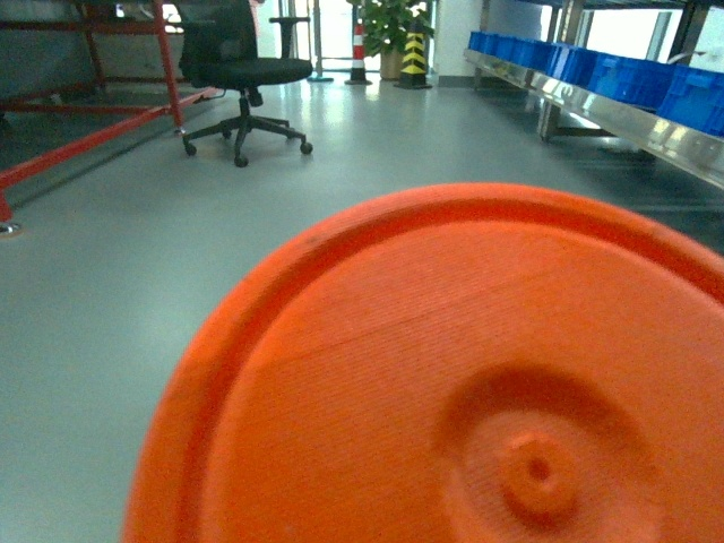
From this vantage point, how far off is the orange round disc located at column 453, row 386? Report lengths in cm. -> 9.3
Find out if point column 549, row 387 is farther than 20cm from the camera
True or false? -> False
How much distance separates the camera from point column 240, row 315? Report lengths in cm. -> 10.3
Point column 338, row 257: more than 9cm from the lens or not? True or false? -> True
